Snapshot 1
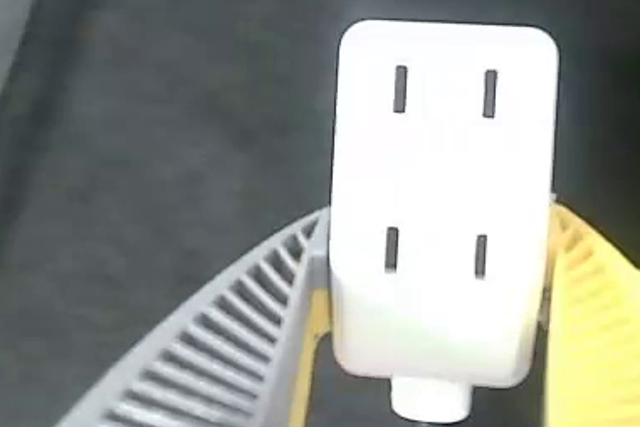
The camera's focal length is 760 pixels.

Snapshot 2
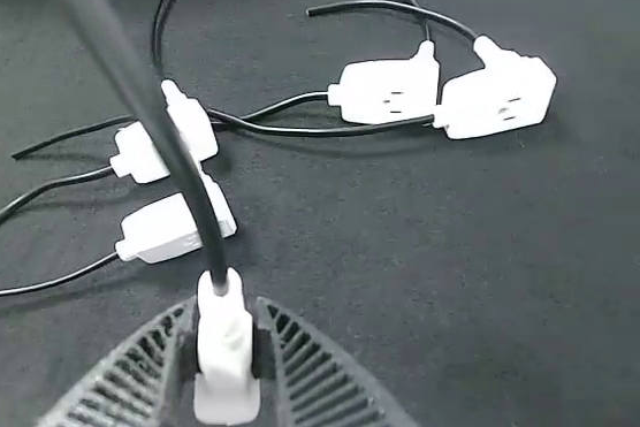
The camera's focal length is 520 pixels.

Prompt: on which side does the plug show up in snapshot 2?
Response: left

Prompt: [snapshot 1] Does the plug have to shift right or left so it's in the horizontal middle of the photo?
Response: left

